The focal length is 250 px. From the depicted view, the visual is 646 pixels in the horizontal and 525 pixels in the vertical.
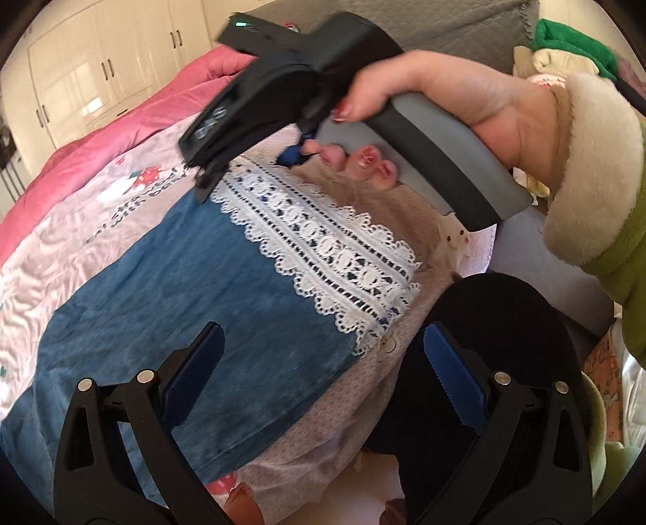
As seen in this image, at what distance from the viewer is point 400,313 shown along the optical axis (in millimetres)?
154

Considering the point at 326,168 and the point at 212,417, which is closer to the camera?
the point at 212,417

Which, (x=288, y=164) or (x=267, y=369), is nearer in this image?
(x=267, y=369)

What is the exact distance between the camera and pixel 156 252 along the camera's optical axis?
6.97 inches

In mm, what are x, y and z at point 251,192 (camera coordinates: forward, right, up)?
(195, -59, 54)

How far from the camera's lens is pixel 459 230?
23.0cm

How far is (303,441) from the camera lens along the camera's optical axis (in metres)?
0.12

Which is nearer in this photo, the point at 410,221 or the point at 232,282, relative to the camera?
the point at 232,282

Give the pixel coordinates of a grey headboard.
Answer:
(444, 24)

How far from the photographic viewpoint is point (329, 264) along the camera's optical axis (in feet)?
0.52

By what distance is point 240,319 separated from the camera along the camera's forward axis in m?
0.15

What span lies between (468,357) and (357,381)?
87 millimetres

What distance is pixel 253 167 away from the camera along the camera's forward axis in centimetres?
21.0

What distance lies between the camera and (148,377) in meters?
0.06

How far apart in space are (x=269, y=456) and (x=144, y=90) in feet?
9.72

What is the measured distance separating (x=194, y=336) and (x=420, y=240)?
0.19m

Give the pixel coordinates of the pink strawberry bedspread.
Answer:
(72,238)

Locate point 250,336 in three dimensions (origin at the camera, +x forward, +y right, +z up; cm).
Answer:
(14.0, -4.4, -4.7)

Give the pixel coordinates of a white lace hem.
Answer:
[323,246]

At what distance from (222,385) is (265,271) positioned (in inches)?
3.16
